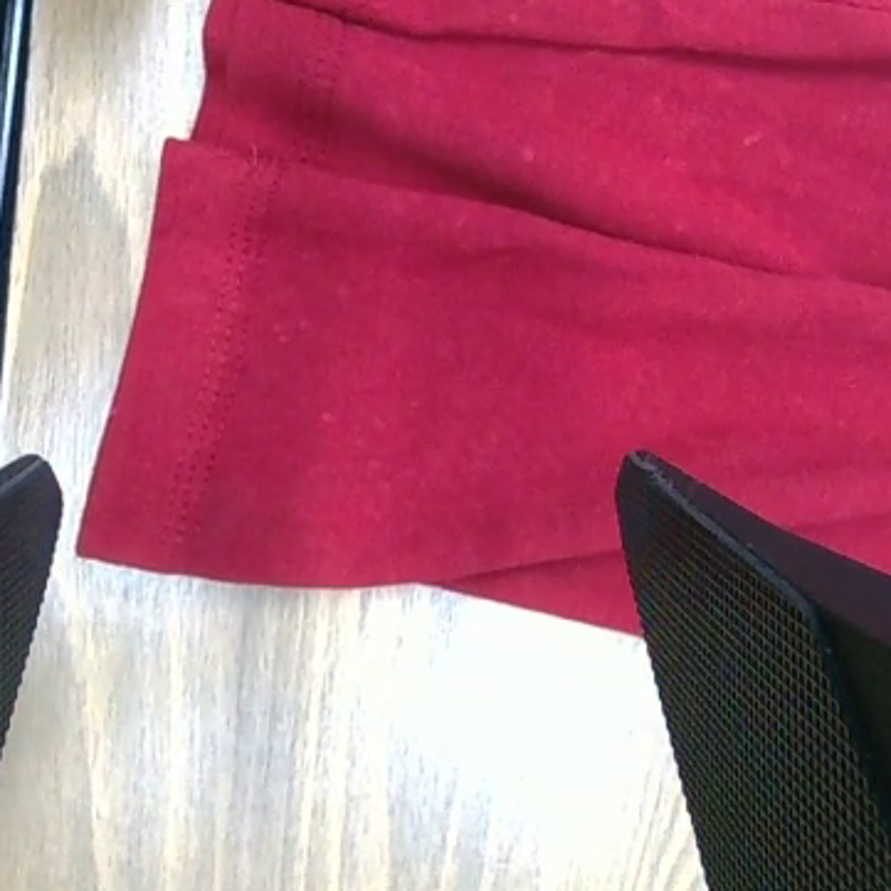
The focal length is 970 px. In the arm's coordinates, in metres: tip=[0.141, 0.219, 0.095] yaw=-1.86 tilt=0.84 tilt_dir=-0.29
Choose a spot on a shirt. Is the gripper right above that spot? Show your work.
Shirt: pixel (684, 122)
Going straight down, the gripper lands at: (341, 423)
Offset right in the picture ~ 0.082 m
Offset up in the picture ~ 0.070 m
Picture right, in the arm's axes = (cos(yaw), sin(yaw)) = (cos(-1.86), sin(-1.86)) = (-0.285, -0.958)
Picture up, in the arm's axes = (-sin(yaw), cos(yaw)) = (0.958, -0.285)
Move = offset right * picture right + offset up * picture up = 0.082 * (-0.285, -0.958) + 0.070 * (0.958, -0.285) = (0.044, -0.099) m
New position = tip + move = (0.141, 0.219) + (0.044, -0.099) = (0.185, 0.120) m
Length of the move = sqrt(0.044**2 + (-0.099)**2) = 0.108 m
Lined up (within 0.02 m)? 0.108 >= 0.02, so no
